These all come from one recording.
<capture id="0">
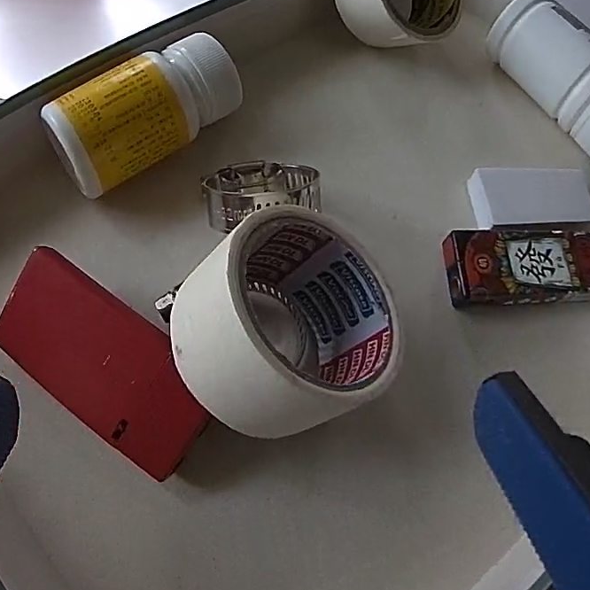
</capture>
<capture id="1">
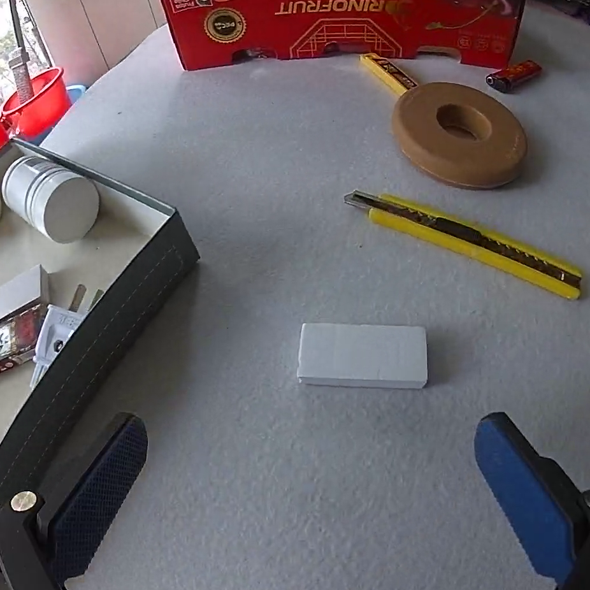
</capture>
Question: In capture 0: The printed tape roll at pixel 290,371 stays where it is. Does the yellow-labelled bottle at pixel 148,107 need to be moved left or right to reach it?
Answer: right

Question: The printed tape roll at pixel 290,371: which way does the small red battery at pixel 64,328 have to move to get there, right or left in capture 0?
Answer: right

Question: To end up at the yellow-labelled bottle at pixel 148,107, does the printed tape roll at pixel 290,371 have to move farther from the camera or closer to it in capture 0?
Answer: farther

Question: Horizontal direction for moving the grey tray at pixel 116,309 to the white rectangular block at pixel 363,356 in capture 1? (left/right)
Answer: right

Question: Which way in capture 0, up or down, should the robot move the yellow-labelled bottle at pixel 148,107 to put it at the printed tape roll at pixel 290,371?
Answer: down

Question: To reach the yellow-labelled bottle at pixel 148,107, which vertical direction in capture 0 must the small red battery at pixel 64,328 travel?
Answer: up

